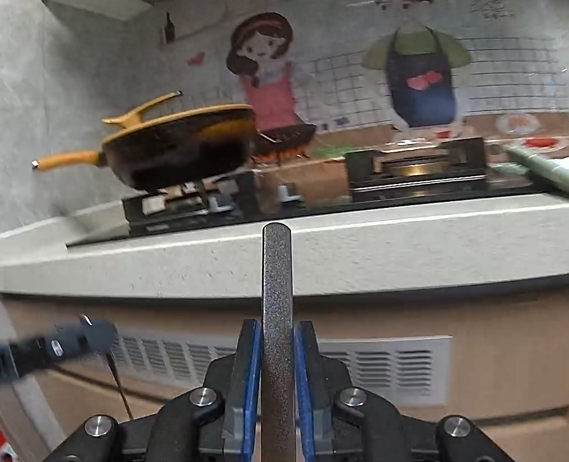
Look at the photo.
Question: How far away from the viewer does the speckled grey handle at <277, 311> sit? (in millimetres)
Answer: Approx. 123 mm

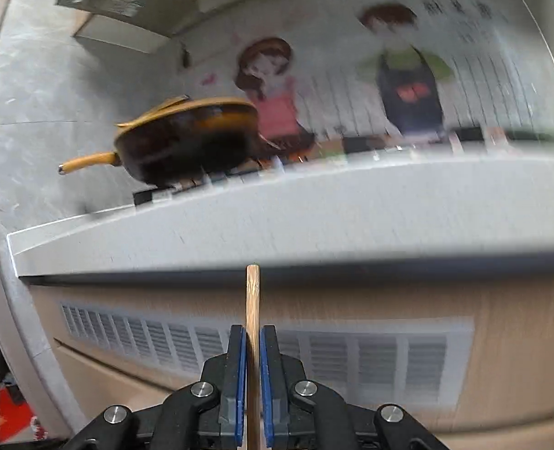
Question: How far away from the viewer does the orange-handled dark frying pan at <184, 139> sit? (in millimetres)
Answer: Approx. 441 mm

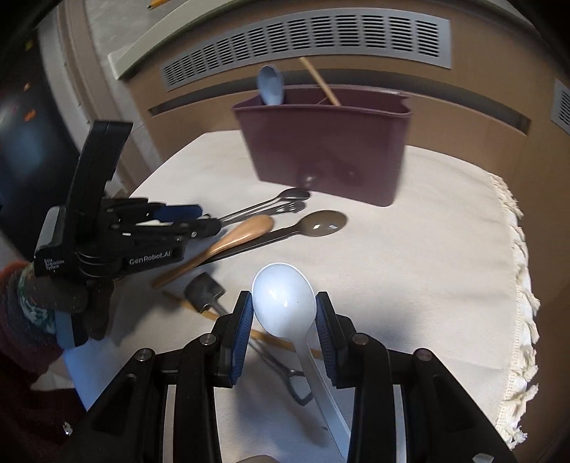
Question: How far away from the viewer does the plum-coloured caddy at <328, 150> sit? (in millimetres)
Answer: Approx. 193 mm

